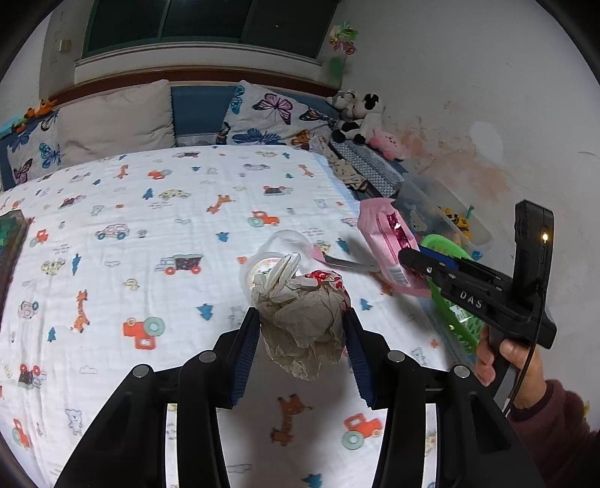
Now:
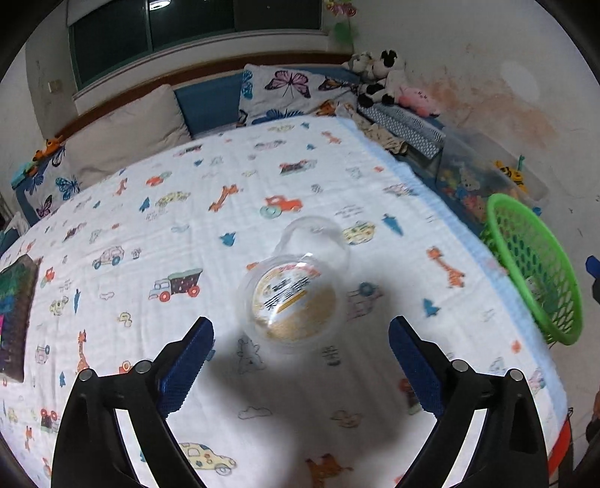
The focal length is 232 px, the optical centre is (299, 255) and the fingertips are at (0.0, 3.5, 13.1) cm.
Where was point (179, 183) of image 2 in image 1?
[179, 182]
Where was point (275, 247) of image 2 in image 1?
[258, 248]
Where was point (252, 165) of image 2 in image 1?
[242, 182]
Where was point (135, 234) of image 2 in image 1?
[140, 217]
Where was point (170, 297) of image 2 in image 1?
[175, 272]
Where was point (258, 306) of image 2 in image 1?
[250, 284]
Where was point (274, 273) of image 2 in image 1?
[263, 263]
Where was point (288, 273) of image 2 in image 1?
[274, 264]
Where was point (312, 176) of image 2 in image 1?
[288, 200]
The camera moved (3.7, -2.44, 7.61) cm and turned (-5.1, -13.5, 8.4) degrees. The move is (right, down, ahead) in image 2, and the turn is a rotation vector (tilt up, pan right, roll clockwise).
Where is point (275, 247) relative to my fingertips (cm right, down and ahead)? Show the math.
In image 1: (258, 248)
Lens distortion: small
Corrected for the turn = (258, 248) rotated by (5.1, 13.5, -8.4) degrees = (311, 229)
Disparity in x = 311 - 275 = 36 px
Pixels from centre = 311 - 299 = 12 px
Depth = (focal length * move right - pixels from centre * move ahead) / disparity = (232 * 3.7 - 12 * 7.61) / 36 = (858.4 - 91.32) / 36 = 767.08 / 36 = 21.3 cm
Right of the camera = (x - centre x) * depth / focal length = (275 - 299) * 21.3 / 232 = -2.2 cm
Down from the camera = (y - centre y) * depth / focal length = (247 - 255) * 21.3 / 232 = -0.7 cm
Offset = (right, down, depth) - fingertips = (-2.2, -0.7, 21.3) - (0.0, 3.5, 13.1) = (-2.2, -4.2, 8.2) cm
Between the fingers? no
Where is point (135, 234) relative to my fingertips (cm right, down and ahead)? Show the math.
In image 1: (140, 217)
Lens distortion: significant, but it mostly cancels in the depth
Corrected for the turn = (140, 217) rotated by (5.1, 13.5, -8.4) degrees = (204, 219)
Disparity in x = 204 - 135 = 69 px
Pixels from centre = 204 - 299 = -95 px
Depth = (focal length * move right - pixels from centre * move ahead) / disparity = (232 * 3.7 - (-95) * 7.61) / 69 = (858.4 - (-722.95)) / 69 = 1581.35 / 69 = 22.9 cm
Right of the camera ≈ -20.0 cm
Down from the camera ≈ -2.6 cm
Offset = (right, down, depth) - fingertips = (-20.0, -2.6, 22.9) - (0.0, 3.5, 13.1) = (-20.0, -6.1, 9.8) cm
Between the fingers? no
